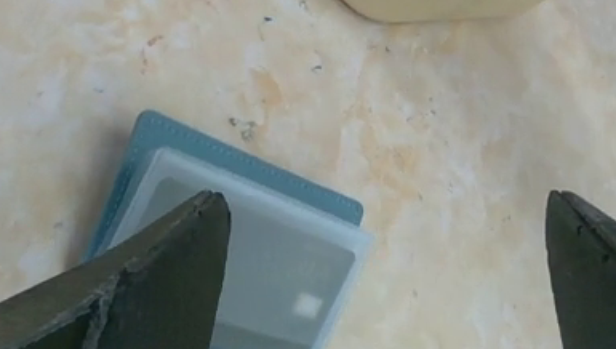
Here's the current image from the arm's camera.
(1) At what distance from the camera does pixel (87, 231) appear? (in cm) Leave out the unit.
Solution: 26
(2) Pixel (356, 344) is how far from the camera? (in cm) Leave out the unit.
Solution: 31
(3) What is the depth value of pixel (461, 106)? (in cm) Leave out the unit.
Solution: 40
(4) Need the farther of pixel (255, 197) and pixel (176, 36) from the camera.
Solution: pixel (176, 36)
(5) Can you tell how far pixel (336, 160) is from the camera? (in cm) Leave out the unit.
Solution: 33
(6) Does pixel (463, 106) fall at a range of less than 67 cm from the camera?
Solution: Yes
